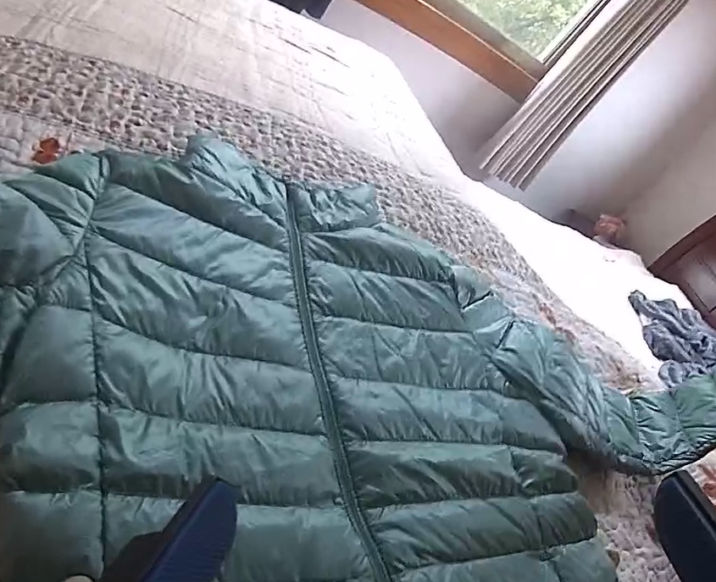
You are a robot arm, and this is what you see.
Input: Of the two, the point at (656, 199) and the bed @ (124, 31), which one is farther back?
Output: The point at (656, 199) is farther.
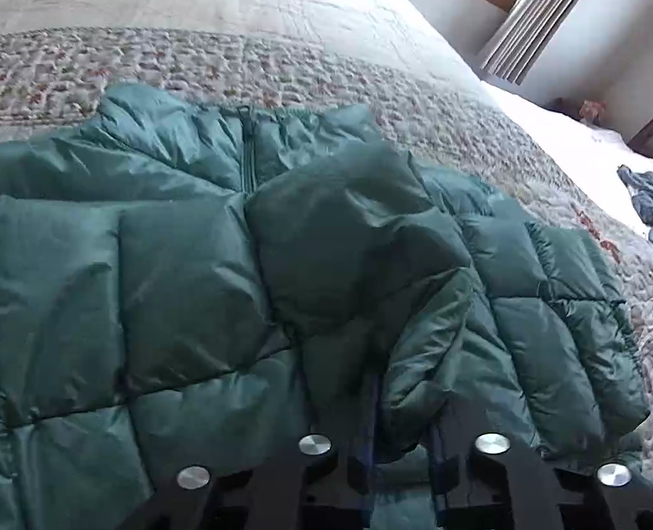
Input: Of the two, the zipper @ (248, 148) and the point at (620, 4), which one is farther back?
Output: The point at (620, 4) is farther.
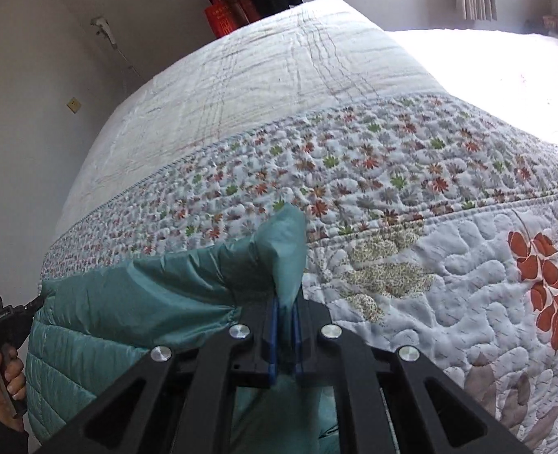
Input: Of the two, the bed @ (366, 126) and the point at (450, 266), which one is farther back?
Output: The bed @ (366, 126) is farther.
